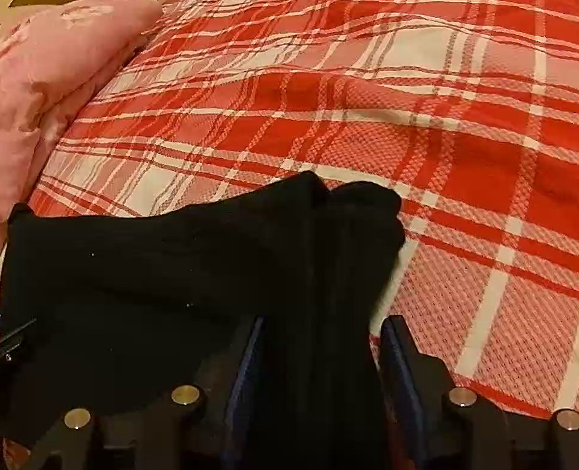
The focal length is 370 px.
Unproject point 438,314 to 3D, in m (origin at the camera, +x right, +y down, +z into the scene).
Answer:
(0.052, 0.029, 0.122)

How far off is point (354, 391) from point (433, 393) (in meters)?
0.04

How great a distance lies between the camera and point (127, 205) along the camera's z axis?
0.890ft

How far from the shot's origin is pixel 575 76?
0.475 ft

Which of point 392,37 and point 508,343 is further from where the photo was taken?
point 392,37

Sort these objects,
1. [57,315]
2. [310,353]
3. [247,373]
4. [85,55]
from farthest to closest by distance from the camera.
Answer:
[85,55]
[57,315]
[310,353]
[247,373]

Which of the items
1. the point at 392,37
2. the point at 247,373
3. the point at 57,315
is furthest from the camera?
the point at 392,37

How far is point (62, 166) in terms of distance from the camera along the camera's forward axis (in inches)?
17.03

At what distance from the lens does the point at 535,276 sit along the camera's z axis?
0.11 meters

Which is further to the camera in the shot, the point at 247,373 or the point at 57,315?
the point at 57,315

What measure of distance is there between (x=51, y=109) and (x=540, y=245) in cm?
64.5

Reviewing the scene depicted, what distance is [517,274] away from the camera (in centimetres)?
11.5

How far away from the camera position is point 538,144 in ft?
0.43

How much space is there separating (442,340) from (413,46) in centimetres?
19.0

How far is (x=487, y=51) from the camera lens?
0.18m

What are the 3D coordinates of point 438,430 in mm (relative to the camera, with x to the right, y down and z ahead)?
(30, 41, 64)

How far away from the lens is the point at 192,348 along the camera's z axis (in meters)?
0.14

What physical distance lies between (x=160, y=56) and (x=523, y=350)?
0.56 m

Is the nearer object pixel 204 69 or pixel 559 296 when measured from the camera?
pixel 559 296

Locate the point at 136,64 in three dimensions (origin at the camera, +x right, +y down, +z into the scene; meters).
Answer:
(-0.258, -0.278, 0.532)

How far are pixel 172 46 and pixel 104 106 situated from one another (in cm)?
13.6

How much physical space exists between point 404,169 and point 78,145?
45.0cm

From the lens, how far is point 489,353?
0.351 ft
